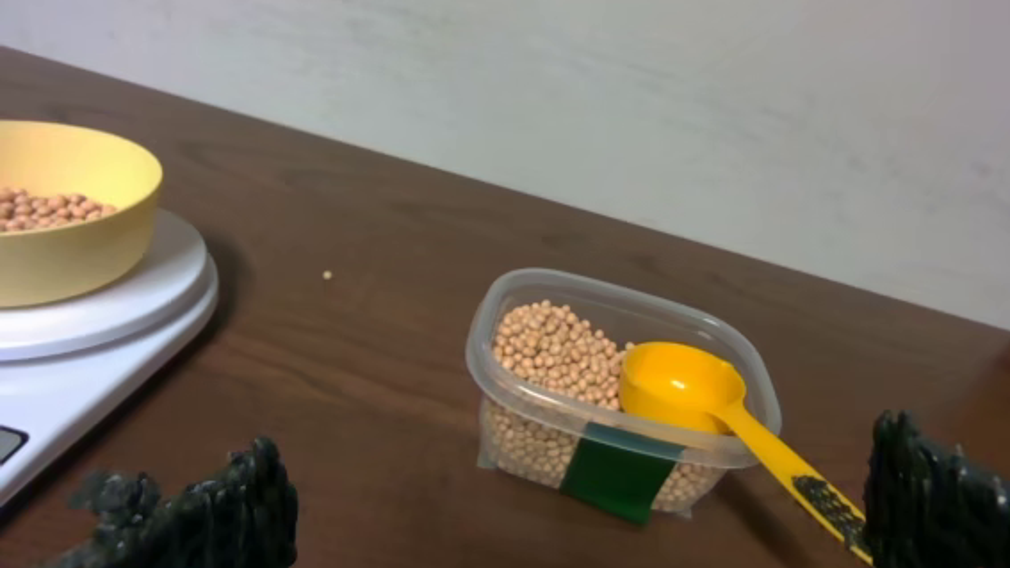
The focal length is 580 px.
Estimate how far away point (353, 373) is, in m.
0.33
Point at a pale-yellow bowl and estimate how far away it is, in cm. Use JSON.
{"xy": [65, 260], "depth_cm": 24.6}
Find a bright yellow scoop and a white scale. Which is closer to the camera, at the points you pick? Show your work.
Bright yellow scoop: pixel (683, 387), depth ≈ 29.7 cm
White scale: pixel (84, 344), depth ≈ 25.9 cm
Compare the depths: 25.9 < 29.7
Closer: white scale
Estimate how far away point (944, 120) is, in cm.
55.3
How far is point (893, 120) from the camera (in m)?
0.56
